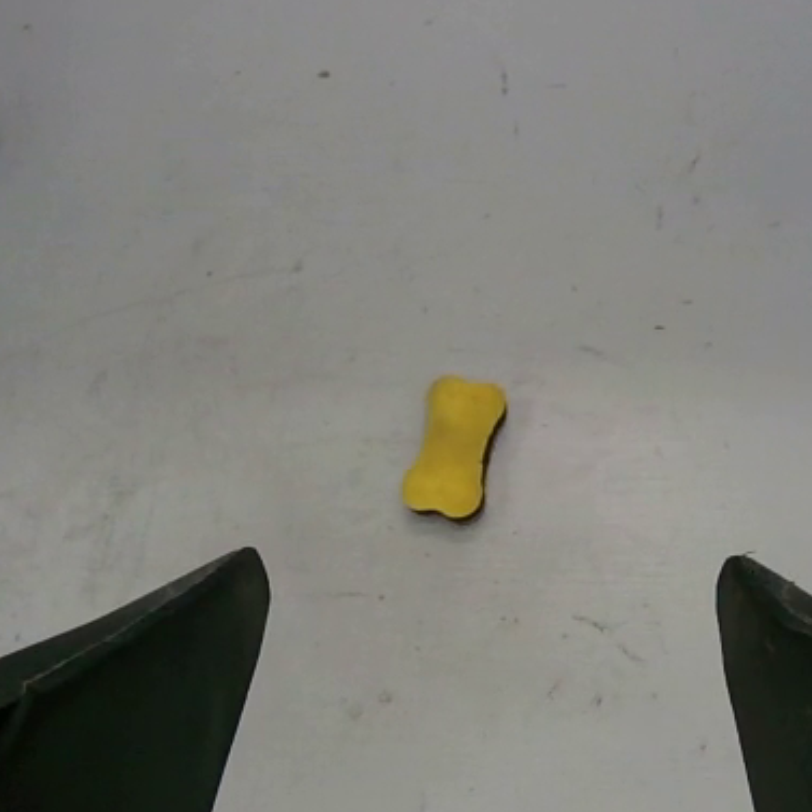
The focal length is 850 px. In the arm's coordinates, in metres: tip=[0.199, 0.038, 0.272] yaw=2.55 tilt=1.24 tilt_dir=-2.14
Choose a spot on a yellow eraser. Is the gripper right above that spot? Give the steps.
Yellow eraser: pixel (455, 444)
Going straight down, the gripper lands at: (552, 711)
Error right in the image ≈ -0.046 m
Error up in the image ≈ 0.126 m
Image right, in the arm's axes = (cos(yaw), sin(yaw)) = (cos(2.55), sin(2.55)) = (-0.830, 0.558)
Image up, in the arm's axes = (-sin(yaw), cos(yaw)) = (-0.558, -0.830)
Move = error right × image right + error up × image up = -0.046 × (-0.830, 0.558) + 0.126 × (-0.558, -0.830) = (-0.032, -0.130) m
New position = tip + move = (0.199, 0.038) + (-0.032, -0.130) = (0.167, -0.092) m
Length of the move = √((-0.032)² + (-0.130)²) = 0.134 m
Lined up (within 0.02 m)? 0.134 ≥ 0.02, so no
